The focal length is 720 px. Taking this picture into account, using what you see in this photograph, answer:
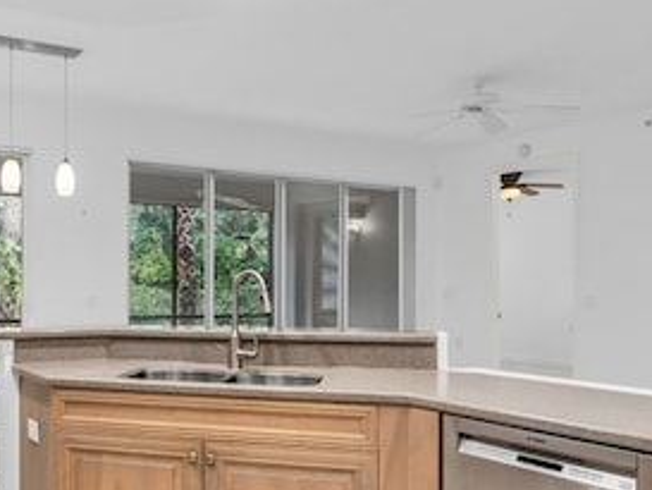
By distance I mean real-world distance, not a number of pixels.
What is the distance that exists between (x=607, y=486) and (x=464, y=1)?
10.3ft

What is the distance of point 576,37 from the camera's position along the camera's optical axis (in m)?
5.17

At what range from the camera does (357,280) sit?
857 cm

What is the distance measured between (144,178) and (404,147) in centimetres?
330

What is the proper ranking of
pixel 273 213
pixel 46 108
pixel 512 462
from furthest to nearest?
1. pixel 273 213
2. pixel 46 108
3. pixel 512 462

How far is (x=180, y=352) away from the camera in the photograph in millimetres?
3216

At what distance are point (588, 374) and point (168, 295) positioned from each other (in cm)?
419

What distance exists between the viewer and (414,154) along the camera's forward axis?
888 cm

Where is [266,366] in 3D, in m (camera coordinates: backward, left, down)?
(-3.13, 0.27, 0.53)

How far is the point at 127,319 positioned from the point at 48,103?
2016 millimetres

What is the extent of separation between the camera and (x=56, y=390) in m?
2.54

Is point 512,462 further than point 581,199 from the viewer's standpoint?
No

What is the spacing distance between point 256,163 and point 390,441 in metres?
5.31

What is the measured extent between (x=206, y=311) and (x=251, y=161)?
5.23 ft

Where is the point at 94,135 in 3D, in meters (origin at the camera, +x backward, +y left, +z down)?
(-6.13, 2.04, -0.97)

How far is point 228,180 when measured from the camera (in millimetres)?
7332

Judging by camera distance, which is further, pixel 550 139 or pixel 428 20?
pixel 550 139

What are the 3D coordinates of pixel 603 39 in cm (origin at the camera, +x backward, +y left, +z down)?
(-527, -169, -130)

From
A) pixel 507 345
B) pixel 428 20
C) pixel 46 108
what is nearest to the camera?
pixel 428 20

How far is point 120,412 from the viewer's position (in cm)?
251

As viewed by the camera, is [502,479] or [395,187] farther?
[395,187]

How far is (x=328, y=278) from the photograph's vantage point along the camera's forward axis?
27.2ft

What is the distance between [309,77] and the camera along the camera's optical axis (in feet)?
19.0
